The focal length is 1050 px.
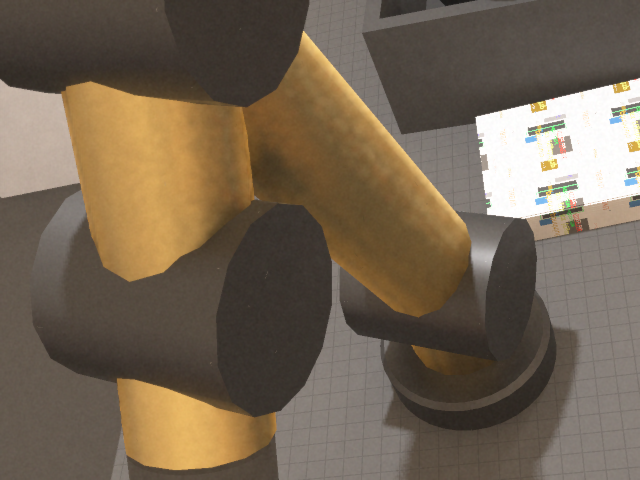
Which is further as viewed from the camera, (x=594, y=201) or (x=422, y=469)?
(x=594, y=201)

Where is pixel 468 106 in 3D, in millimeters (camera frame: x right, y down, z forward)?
(127, -115, 900)

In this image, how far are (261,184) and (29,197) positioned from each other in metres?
1.818

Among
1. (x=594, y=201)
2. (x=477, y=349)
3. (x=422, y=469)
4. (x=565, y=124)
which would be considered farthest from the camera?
(x=565, y=124)

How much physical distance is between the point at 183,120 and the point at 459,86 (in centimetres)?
52.2

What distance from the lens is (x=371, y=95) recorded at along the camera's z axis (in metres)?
0.983

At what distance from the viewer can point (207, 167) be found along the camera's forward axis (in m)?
0.412

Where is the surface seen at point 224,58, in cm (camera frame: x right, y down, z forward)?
(-3.4, -6.4, 37.1)

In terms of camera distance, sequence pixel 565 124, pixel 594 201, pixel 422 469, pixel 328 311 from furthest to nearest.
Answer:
1. pixel 565 124
2. pixel 594 201
3. pixel 422 469
4. pixel 328 311

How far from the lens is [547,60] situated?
84.9cm

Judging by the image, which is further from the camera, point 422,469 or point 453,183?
point 453,183

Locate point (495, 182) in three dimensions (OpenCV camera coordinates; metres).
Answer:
(0.138, -0.045, 0.824)

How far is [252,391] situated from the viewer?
1.445 ft

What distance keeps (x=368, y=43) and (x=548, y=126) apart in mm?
161

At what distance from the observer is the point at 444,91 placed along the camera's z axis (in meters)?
0.889

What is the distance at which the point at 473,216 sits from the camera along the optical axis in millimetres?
666

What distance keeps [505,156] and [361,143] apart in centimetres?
36.2

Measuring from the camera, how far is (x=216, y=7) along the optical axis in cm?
36.3

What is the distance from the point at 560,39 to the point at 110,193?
1.701ft

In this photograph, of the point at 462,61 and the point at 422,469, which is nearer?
the point at 422,469

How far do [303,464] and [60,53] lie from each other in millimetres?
450

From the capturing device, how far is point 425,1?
3.390 feet

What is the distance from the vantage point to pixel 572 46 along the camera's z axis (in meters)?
0.835
